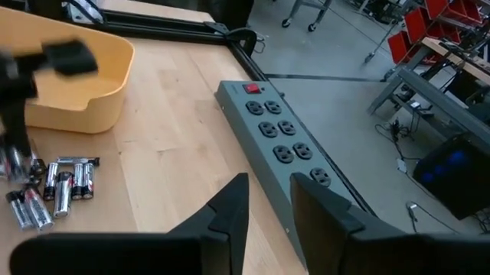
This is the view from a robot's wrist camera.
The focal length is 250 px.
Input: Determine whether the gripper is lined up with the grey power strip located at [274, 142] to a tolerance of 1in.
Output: nope
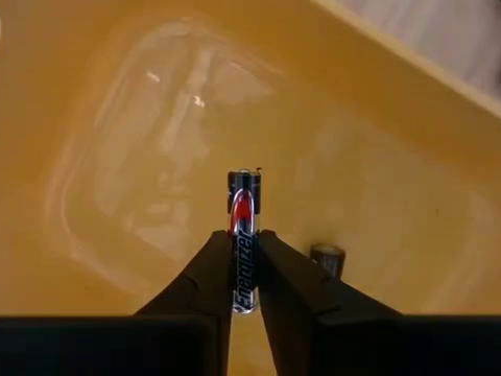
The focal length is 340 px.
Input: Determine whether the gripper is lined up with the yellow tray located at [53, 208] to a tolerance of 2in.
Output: nope
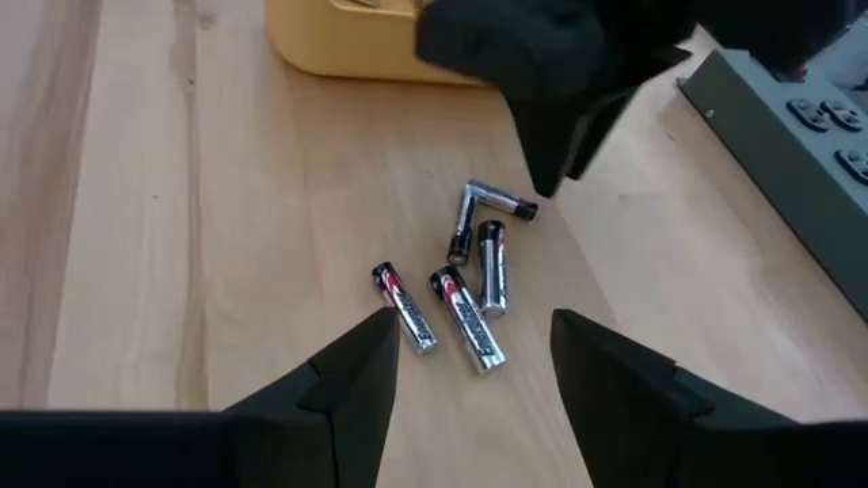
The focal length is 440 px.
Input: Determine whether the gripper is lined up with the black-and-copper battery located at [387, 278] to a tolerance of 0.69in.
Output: nope
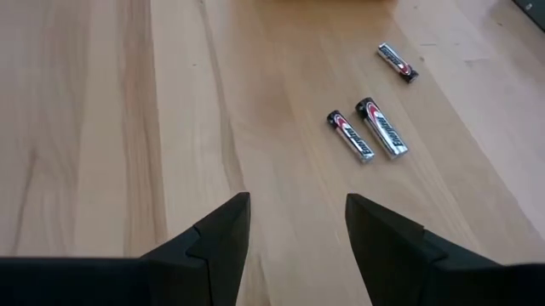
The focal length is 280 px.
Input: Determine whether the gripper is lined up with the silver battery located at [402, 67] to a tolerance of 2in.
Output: nope
